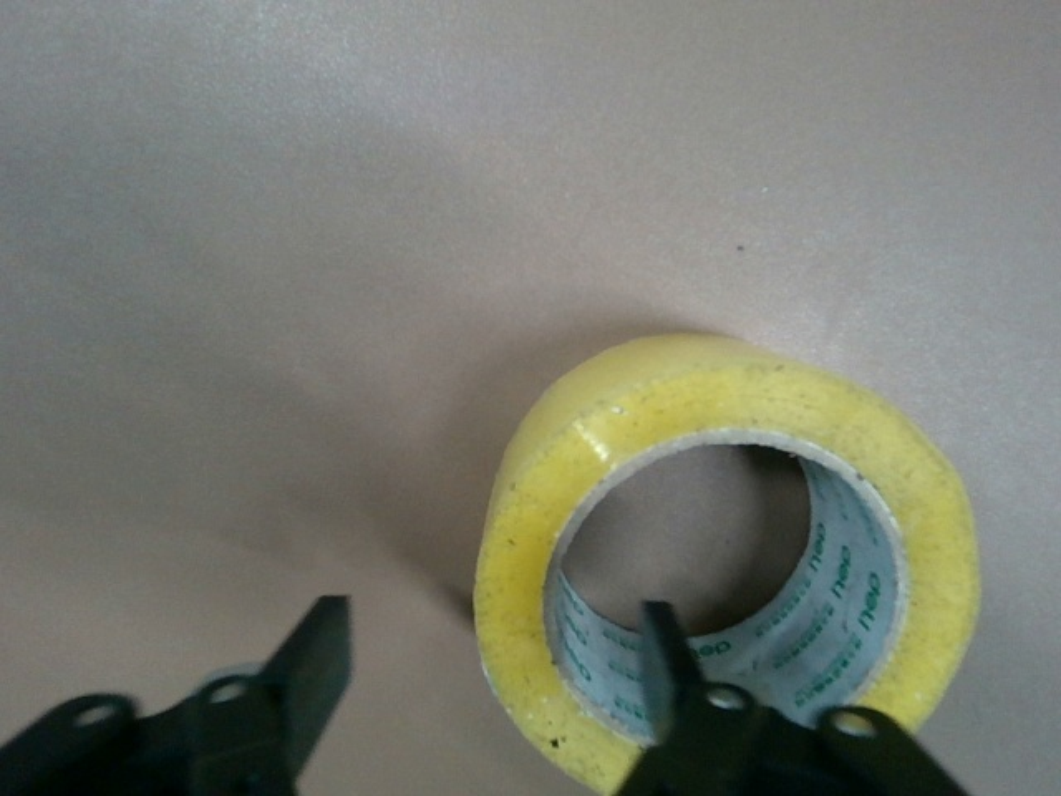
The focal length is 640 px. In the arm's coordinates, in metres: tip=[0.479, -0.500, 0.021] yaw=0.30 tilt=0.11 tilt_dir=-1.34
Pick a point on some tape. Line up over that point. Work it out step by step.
Tape: at (871, 621)
Spot straight below the gripper: (495, 648)
Error right in the picture ≈ 0.086 m
Error up in the picture ≈ 0.015 m
Picture right, in the arm's axes = (cos(yaw), sin(yaw)) = (cos(0.30), sin(0.30)) = (0.955, 0.296)
Picture up, in the arm's axes = (-sin(yaw), cos(yaw)) = (-0.296, 0.955)
Move = error right * picture right + error up * picture up = 0.086 * (0.955, 0.296) + 0.015 * (-0.296, 0.955) = (0.078, 0.040) m
Goal = tip + move = (0.479, -0.500) + (0.078, 0.040) = (0.557, -0.460) m
Distance to move = sqrt(0.078^2 + 0.040^2) = 0.088 m
Already lined up (within 0.02 m)? 0.088 >= 0.02, so no
